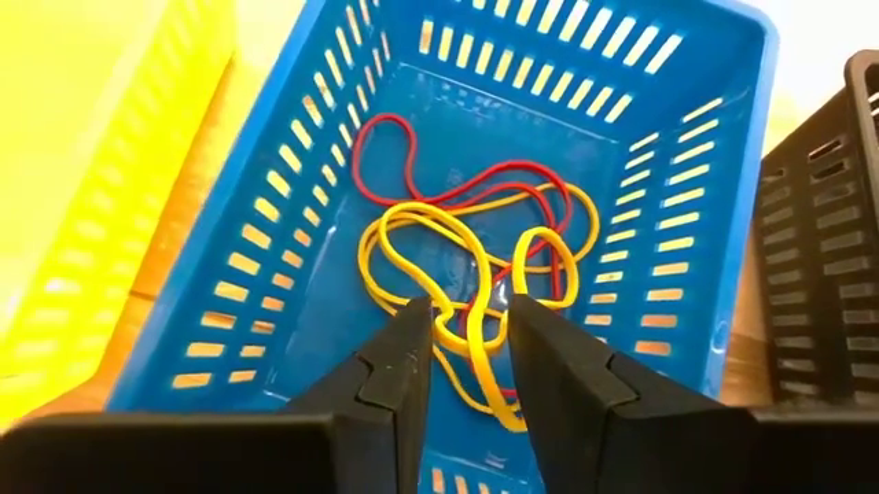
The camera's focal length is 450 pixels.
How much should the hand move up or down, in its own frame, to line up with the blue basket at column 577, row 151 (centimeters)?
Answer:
3.1cm up
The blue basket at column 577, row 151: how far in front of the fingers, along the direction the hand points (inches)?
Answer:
2.7in
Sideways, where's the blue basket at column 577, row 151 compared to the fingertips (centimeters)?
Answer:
4.0cm to the right
